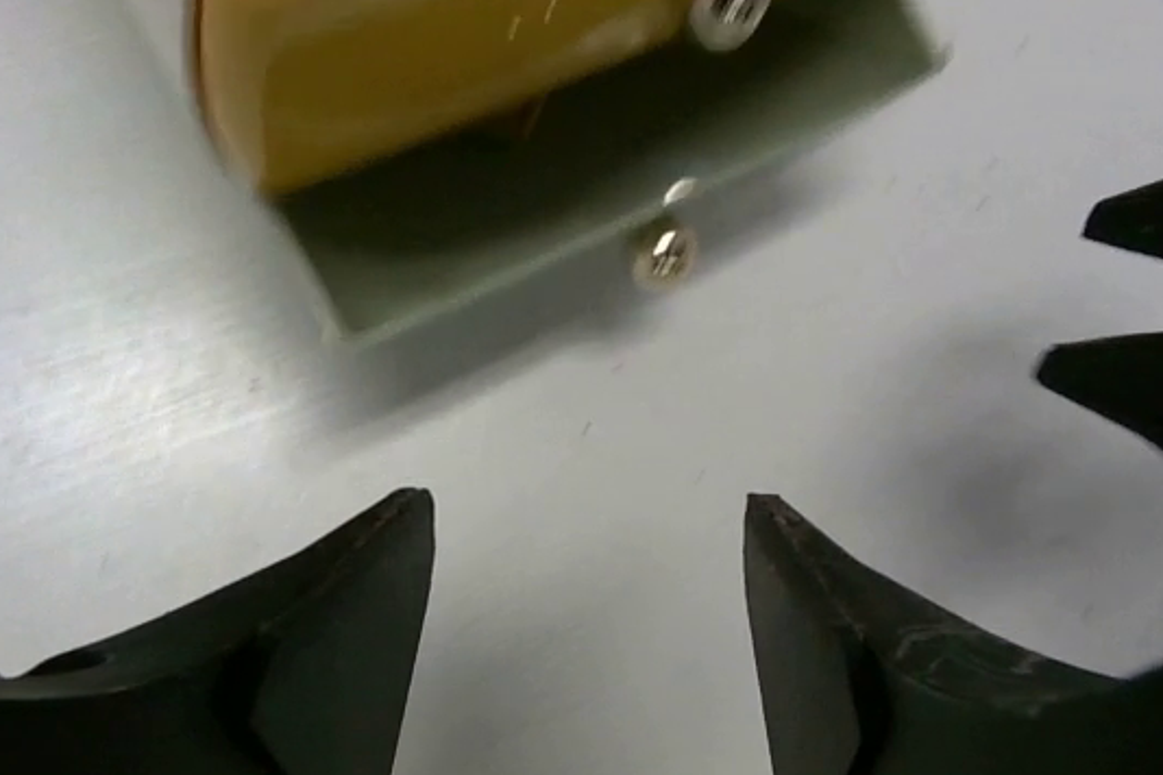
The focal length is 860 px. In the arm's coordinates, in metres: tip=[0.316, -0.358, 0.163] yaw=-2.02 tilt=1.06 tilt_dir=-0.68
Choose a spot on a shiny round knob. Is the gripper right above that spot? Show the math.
Shiny round knob: at (667, 244)
Going straight down, the gripper lands at: (433, 519)
Error right in the picture ≈ 0.059 m
Error up in the picture ≈ 0.085 m
Picture right, in the arm's axes = (cos(yaw), sin(yaw)) = (cos(-2.02), sin(-2.02)) = (-0.434, -0.901)
Picture up, in the arm's axes = (-sin(yaw), cos(yaw)) = (0.901, -0.434)
Move = error right · picture right + error up · picture up = 0.059 · (-0.434, -0.901) + 0.085 · (0.901, -0.434) = (0.051, -0.090) m
Goal = tip + move = (0.316, -0.358) + (0.051, -0.090) = (0.367, -0.448) m
Distance to move = √(0.051² + (-0.090)²) = 0.103 m
Lined up (within 0.02 m)? 0.103 ≥ 0.02, so no
